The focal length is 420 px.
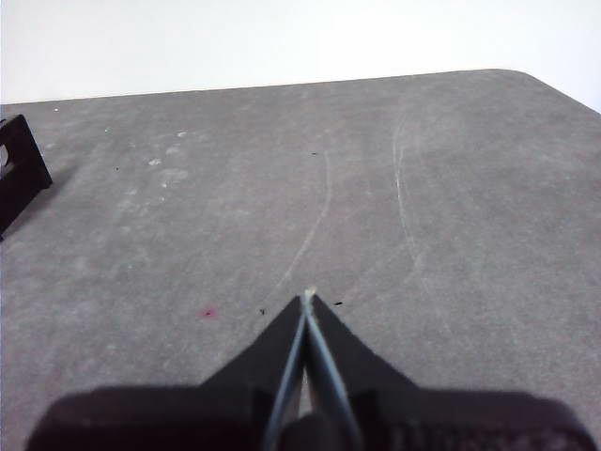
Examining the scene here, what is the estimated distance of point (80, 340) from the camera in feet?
0.915

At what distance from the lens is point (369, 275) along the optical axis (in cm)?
31.9

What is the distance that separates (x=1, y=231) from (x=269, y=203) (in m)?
0.242

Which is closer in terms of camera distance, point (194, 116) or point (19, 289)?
point (19, 289)

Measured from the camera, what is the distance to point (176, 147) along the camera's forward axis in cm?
53.0

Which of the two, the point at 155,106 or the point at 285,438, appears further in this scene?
the point at 155,106

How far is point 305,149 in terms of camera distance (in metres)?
0.511

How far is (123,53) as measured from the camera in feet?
2.268

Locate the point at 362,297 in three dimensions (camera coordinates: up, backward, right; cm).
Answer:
(-5.2, -30.2, 3.9)

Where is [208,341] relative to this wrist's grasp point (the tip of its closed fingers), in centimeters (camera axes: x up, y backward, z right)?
(-5.0, -14.0, -6.4)

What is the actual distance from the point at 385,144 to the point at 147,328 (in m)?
0.347

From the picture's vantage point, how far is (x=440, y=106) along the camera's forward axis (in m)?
0.609

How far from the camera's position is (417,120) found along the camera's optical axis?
0.568 m

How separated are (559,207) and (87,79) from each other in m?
0.715

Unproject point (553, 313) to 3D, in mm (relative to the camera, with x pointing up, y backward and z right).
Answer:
(-59, -281, 162)

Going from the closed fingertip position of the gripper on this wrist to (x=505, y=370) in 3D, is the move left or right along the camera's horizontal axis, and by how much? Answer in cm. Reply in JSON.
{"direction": "right", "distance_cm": 11.5}

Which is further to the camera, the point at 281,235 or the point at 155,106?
the point at 155,106

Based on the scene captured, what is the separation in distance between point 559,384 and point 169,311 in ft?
0.809

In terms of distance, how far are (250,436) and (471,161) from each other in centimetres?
46.0

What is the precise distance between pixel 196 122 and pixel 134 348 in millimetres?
399

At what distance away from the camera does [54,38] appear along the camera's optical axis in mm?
673

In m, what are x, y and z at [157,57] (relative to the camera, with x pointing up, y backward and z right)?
(0.273, -0.699, -0.247)

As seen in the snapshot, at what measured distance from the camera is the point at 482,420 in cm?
5.3

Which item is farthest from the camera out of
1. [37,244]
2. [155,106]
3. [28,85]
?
[28,85]

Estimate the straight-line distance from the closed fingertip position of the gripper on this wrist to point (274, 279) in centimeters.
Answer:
19.0

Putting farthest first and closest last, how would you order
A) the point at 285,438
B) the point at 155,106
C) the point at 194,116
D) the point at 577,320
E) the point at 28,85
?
the point at 28,85 > the point at 155,106 > the point at 194,116 > the point at 577,320 > the point at 285,438

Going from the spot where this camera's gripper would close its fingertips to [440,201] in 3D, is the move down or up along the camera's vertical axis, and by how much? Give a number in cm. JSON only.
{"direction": "up", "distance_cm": 4.7}
